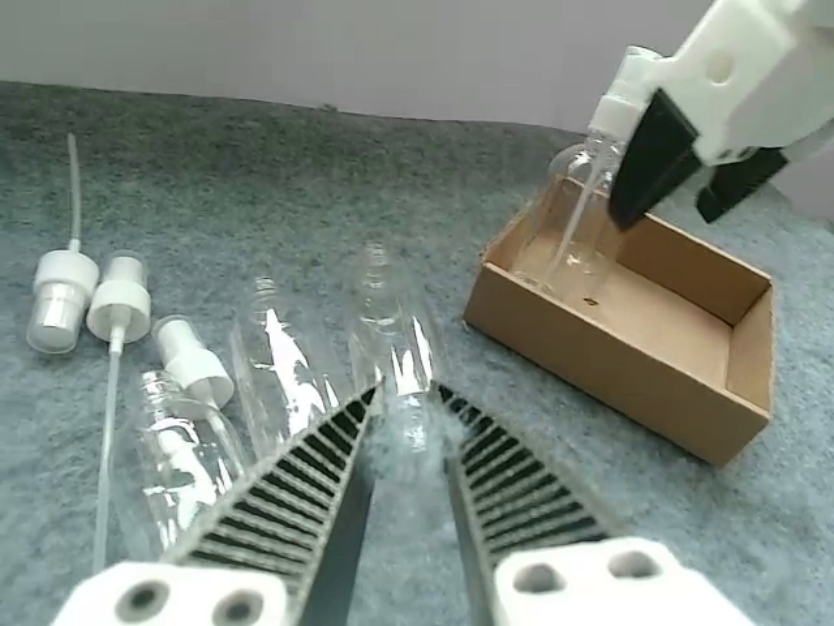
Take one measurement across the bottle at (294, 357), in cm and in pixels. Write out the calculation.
Actual size ≈ 4.6 cm
Opposite edges: (236, 375), (329, 347)
Size in the image = √((329 - 236)² + (375 - 347)²) = 97 px
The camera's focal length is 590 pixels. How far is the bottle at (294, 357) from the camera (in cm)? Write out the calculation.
Depth = focal length · actual size / size in the image = 590 · 4.6 / 97 = 28.0 cm
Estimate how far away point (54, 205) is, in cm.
30.1
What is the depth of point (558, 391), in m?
0.306
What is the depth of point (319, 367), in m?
0.272
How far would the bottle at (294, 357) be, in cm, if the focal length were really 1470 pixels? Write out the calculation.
Depth = focal length · actual size / size in the image = 1470 · 4.6 / 97 = 69.7 cm
